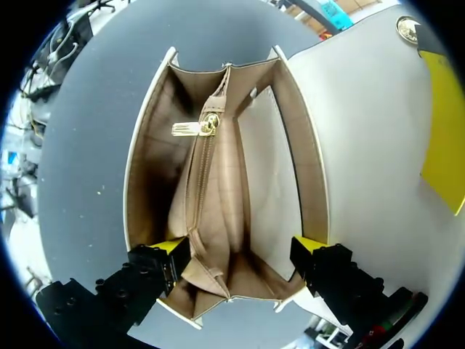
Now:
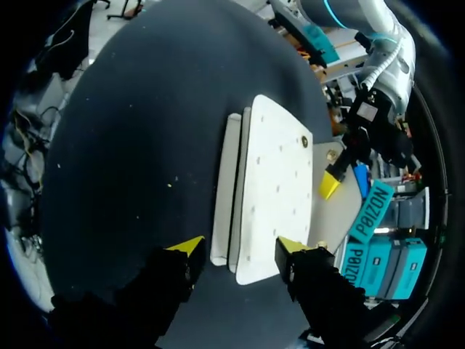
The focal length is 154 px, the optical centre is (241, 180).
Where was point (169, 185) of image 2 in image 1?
[99, 193]
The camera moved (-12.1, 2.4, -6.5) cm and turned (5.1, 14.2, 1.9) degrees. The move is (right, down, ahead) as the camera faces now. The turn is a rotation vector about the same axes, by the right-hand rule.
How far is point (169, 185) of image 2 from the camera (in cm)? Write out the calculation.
Same point in image 1: (99, 193)
Lens distortion: too large to triangulate
Depth by eye ≈ 14.0 cm
